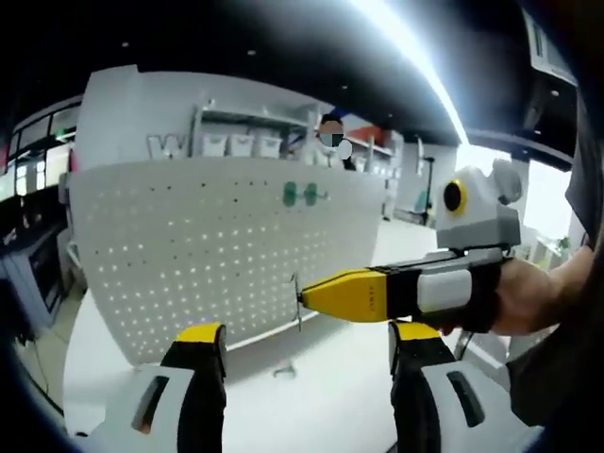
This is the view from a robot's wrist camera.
Question: Does the camera see pixel 288,141 at a greater distance than the white perforated mounting plate located at 208,250?
A. Yes
B. No
Answer: A. Yes

Question: What's the as-the-crow-flies distance from the white perforated mounting plate located at 208,250 to pixel 342,89?
A. 2.46m
B. 3.53m
Answer: B. 3.53m

Question: How much distance separates the camera from pixel 342,89?
A. 2.73m
B. 5.75m
Answer: A. 2.73m

Question: distance from camera to pixel 281,205?
A. 0.66m
B. 0.35m
Answer: B. 0.35m

